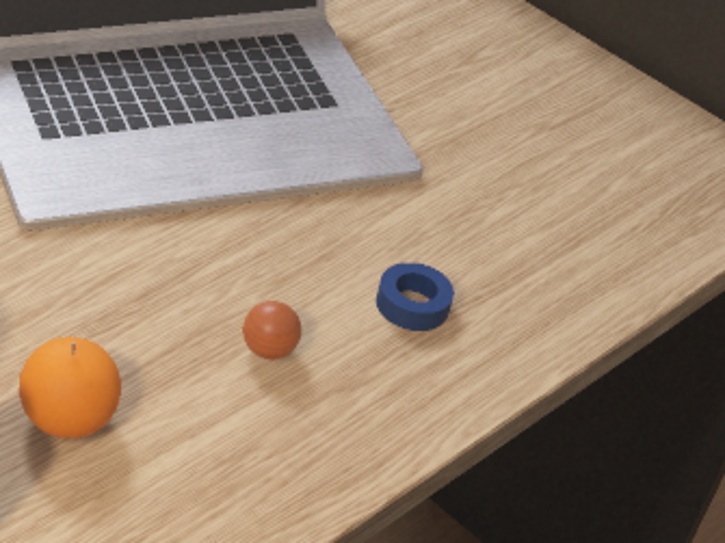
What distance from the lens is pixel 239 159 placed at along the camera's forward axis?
4.471ft

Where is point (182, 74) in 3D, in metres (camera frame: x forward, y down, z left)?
(1.436, -0.171, 0.155)

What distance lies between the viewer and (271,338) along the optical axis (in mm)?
1185

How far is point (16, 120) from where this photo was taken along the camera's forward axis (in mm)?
1351

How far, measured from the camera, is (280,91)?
144.1 centimetres

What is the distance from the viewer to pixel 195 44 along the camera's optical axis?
1.48 metres

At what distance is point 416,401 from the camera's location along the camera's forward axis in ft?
3.96

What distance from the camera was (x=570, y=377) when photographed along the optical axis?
1.26m

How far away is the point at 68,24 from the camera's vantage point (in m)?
1.44

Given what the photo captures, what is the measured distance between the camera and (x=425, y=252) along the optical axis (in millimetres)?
1334
